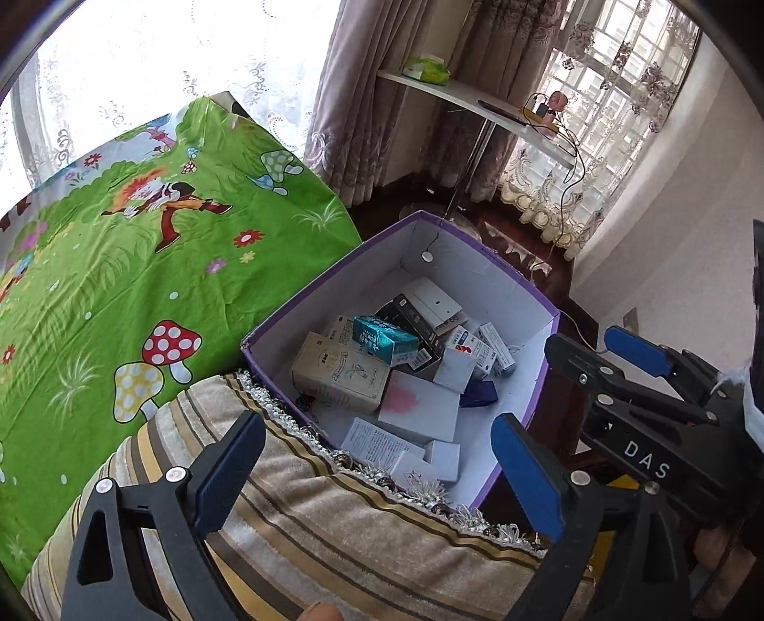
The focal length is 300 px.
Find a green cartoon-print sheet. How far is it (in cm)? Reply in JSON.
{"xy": [163, 244], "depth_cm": 27.6}
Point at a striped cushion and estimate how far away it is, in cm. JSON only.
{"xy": [306, 533], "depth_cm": 10.5}
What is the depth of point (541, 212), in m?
1.352
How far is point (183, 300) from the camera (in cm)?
24.8
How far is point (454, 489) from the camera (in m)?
0.275
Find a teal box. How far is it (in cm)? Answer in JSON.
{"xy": [386, 341], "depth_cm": 29.4}
